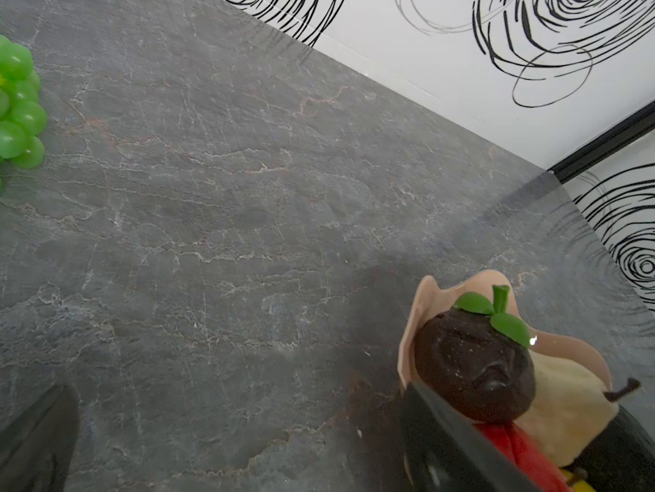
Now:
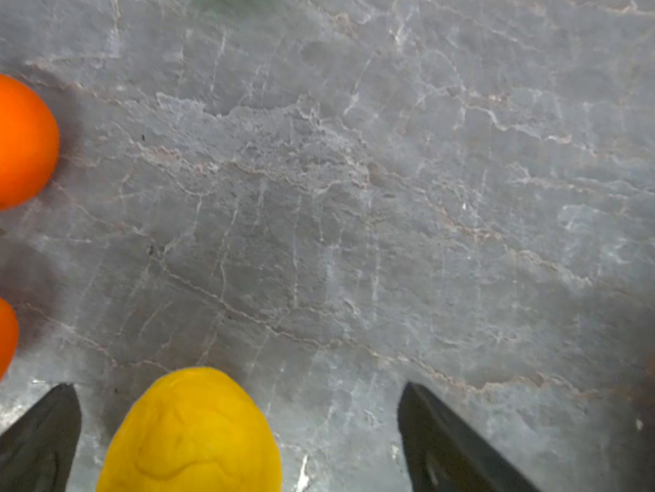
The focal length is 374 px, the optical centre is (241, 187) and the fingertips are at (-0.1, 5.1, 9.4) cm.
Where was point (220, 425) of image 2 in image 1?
out of view
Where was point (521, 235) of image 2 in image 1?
[241, 330]
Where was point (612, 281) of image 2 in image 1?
[309, 337]
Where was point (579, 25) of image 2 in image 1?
[237, 184]
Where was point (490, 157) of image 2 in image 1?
[204, 283]
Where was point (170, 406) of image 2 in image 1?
out of view
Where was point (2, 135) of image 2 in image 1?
out of view
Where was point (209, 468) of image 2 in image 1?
out of view
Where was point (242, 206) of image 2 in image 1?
out of view
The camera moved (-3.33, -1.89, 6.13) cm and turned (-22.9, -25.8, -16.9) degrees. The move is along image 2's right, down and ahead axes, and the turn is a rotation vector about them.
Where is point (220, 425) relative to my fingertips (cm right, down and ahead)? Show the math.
Match in image 1: out of view, so can't triangulate
Estimated depth ≈ 10.4 cm
Right of the camera ≈ -0.6 cm
Down from the camera ≈ 6.2 cm
Offset = (right, down, depth) - fingertips = (-0.6, 6.2, 10.4) - (-0.1, 5.1, 9.4) = (-0.5, 1.1, 1.0) cm
Is that point where the fingertips would close? maybe
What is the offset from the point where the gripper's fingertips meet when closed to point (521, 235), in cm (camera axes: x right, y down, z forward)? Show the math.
Match in image 1: (241, 330)
Lens distortion: small
Without the rotation = (241, 330) rotated by (22.9, 25.8, 16.9) degrees = (393, 198)
Parallax in x = 393 - 521 = -128 px
Pixels from centre = 393 - 241 = 152 px
Depth = (focal length * move right - pixels from centre * move ahead) / parallax = (374 * (-3.33) - 152 * 6.13) / (-128) = (-1245.42 - 931.76) / (-128) = -2177.18 / (-128) = 17.0 cm
Right of the camera ≈ 12.8 cm
Down from the camera ≈ 2.0 cm
Offset = (right, down, depth) - fingertips = (12.8, 2.0, 17.0) - (-0.1, 5.1, 9.4) = (12.9, -3.1, 7.6) cm
Is that point where the fingertips would close? no
